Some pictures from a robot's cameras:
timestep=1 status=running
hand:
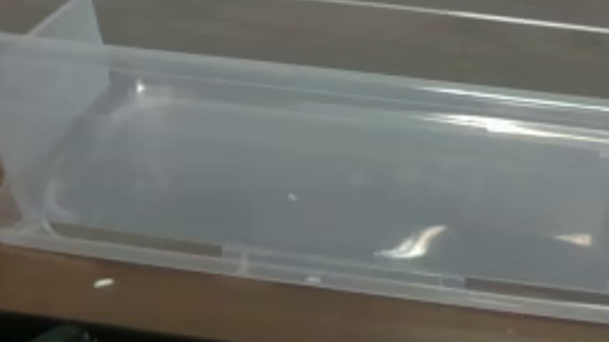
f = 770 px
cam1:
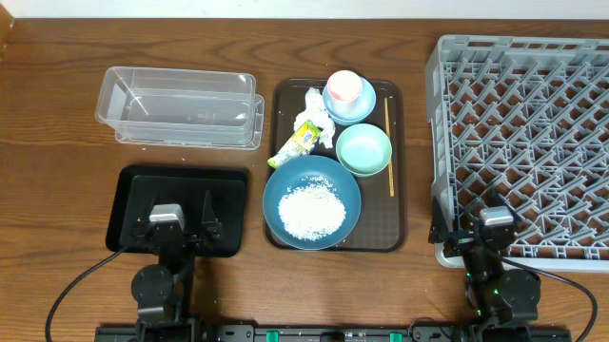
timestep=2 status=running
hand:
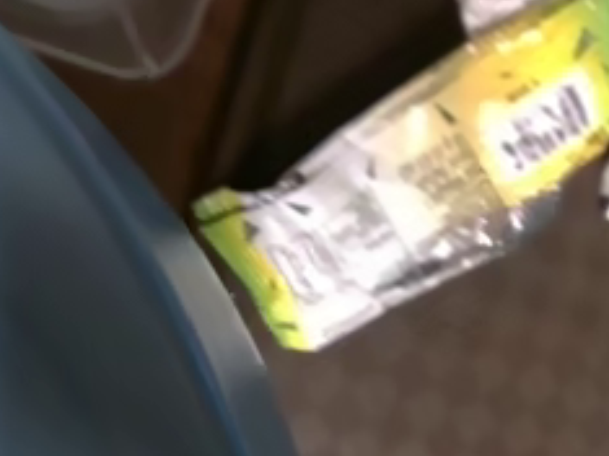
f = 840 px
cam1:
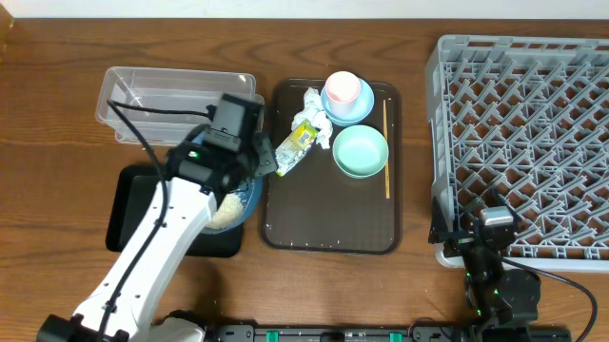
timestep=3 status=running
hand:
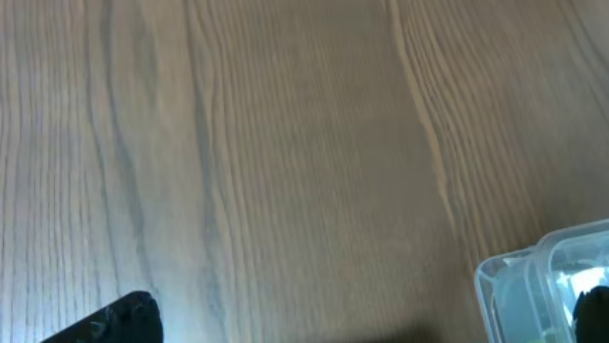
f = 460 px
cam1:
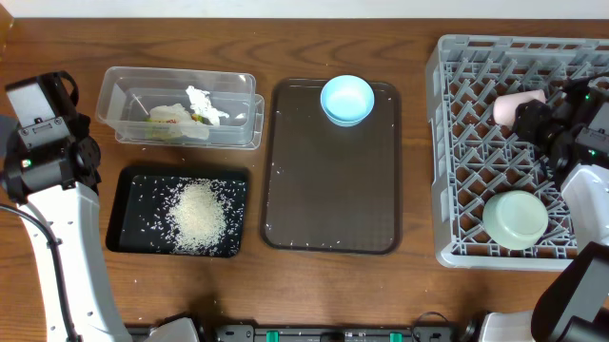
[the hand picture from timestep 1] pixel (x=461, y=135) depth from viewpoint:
279 millimetres
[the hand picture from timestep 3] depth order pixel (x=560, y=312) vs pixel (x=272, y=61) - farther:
pixel (x=272, y=61)
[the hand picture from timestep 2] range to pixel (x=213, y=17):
247 millimetres
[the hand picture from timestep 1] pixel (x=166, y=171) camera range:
335 millimetres
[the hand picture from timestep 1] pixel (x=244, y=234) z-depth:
345 millimetres
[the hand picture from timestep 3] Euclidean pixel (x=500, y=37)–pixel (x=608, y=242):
244 millimetres
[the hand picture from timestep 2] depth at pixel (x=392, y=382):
261 millimetres
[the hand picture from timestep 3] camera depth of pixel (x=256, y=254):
366 millimetres
